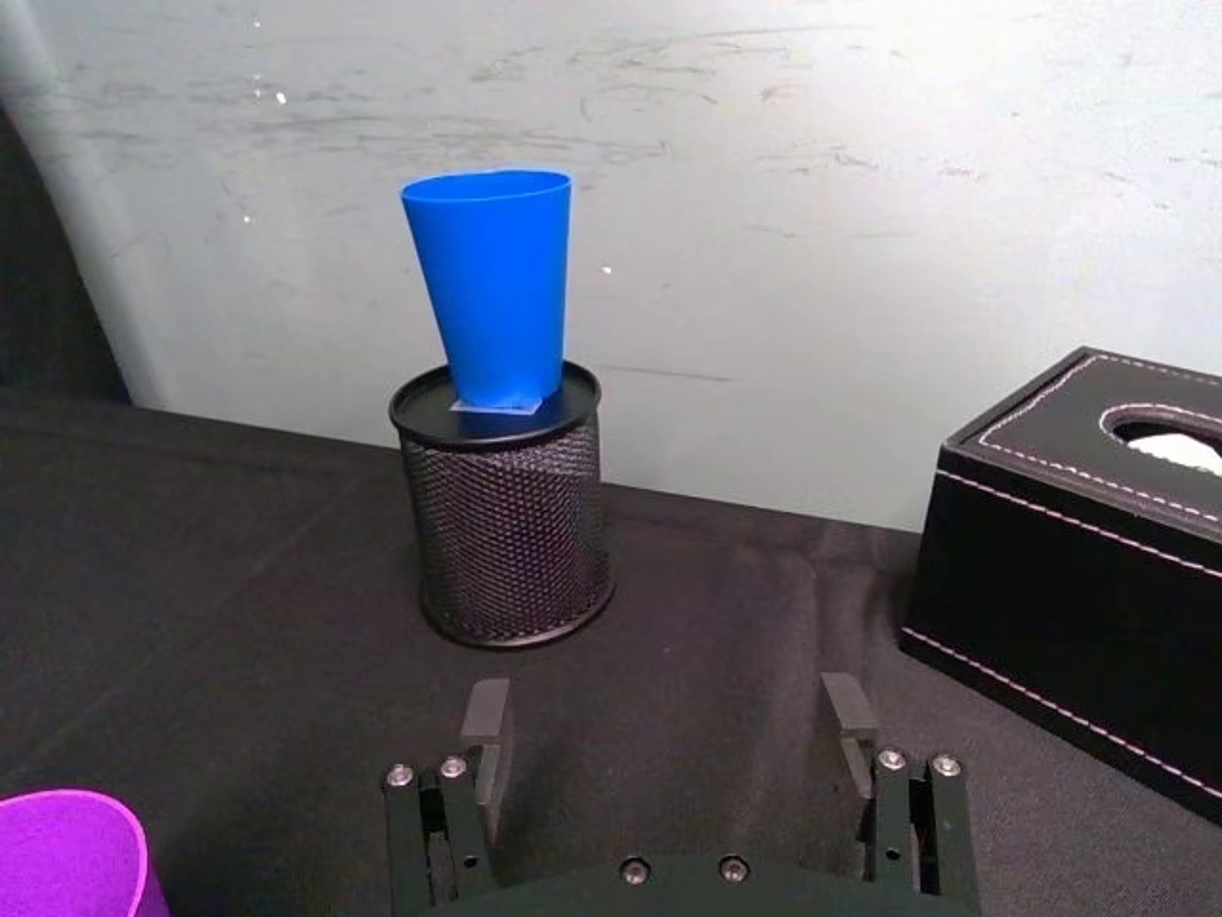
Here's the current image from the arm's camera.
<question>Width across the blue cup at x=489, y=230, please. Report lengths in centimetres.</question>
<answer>5.0 centimetres</answer>
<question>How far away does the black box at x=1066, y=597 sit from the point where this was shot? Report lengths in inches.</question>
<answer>9.5 inches</answer>
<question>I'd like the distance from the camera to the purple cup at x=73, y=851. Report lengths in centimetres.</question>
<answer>16.8 centimetres</answer>
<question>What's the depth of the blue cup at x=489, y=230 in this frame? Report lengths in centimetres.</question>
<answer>25.6 centimetres</answer>
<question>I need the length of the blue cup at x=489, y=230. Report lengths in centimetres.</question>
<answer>9.5 centimetres</answer>
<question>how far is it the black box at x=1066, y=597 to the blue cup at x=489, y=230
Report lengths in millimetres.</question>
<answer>226 millimetres</answer>
